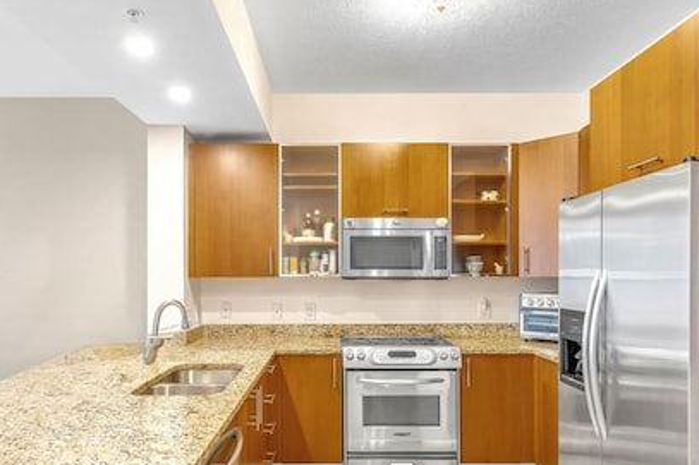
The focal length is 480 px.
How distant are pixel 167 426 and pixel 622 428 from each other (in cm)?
167

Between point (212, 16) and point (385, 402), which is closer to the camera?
point (212, 16)

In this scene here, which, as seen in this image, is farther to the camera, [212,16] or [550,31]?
[550,31]

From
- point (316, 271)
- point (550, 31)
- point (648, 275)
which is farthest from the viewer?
point (316, 271)

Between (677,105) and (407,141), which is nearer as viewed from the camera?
(677,105)

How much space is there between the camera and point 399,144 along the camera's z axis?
11.2 ft

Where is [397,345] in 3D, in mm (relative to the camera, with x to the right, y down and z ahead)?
(304, 741, 3027)

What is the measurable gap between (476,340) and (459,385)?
53 centimetres

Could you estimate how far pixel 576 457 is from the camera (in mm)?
2161

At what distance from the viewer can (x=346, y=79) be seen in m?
3.40

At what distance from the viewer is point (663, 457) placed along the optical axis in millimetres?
1593

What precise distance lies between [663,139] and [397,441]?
2.15m

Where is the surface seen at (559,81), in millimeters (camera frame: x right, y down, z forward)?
(1453, -1035, 3514)

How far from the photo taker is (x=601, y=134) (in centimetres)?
227

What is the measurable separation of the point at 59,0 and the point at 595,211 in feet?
7.27

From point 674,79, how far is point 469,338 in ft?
7.14

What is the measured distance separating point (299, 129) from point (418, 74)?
3.17 ft

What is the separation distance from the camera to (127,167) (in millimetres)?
3664

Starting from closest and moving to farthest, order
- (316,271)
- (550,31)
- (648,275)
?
(648,275)
(550,31)
(316,271)

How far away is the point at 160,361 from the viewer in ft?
8.28

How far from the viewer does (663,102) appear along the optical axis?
1.87 metres

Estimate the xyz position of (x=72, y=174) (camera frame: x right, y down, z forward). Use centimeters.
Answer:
(-214, -44, 363)

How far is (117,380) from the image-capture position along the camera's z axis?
2.05m
